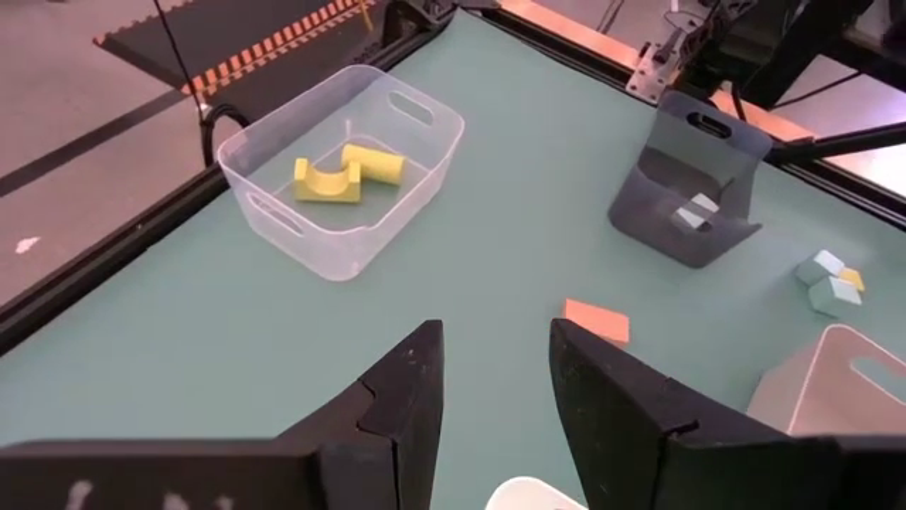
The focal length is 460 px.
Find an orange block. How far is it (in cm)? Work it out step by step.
Pixel: (598, 319)
Edge pixels: (564, 301), (628, 334)
Size in pixels = sqrt((628 - 564)^2 + (334 - 301)^2) = 72 px
Actual size: about 6.4 cm
Distance = focal length * actual size / size in pixels = 460 * 6.4 / 72 = 40.9 cm
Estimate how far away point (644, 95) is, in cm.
66.1
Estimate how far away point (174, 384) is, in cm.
32.9
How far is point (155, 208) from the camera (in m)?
0.397
